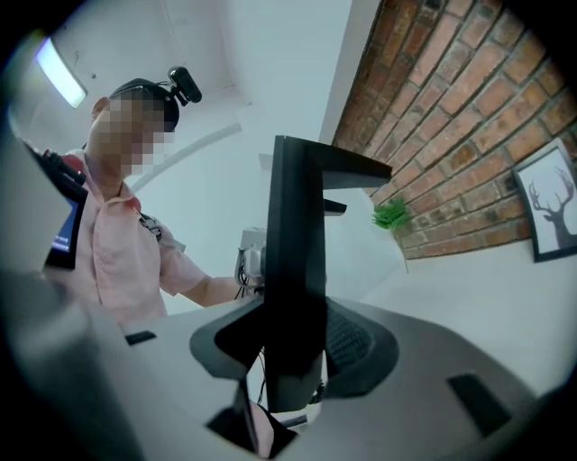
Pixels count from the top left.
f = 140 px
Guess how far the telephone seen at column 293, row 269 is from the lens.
3.6 inches
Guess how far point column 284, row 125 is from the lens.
26.6 inches
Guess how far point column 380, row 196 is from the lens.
21.3 inches
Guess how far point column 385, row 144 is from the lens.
15.6 inches
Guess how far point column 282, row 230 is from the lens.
3.7 inches
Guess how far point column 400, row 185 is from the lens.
16.6 inches
